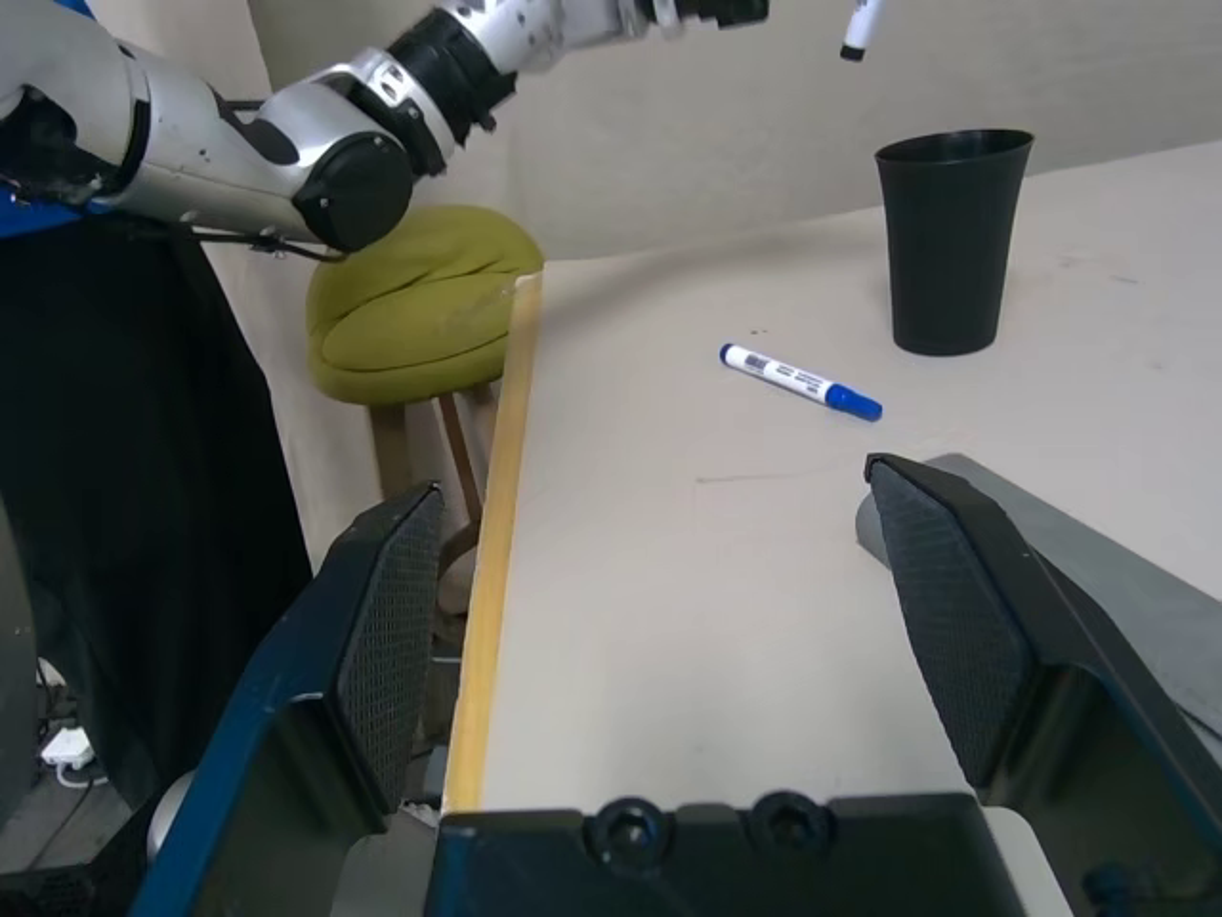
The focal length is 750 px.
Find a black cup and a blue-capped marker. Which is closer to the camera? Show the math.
Black cup: at (951, 186), depth ≈ 40.8 cm
Blue-capped marker: at (795, 381), depth ≈ 45.6 cm
Comparison: 40.8 < 45.6
Answer: black cup
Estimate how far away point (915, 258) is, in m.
0.442
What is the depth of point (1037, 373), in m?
0.425
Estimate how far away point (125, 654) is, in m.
0.612
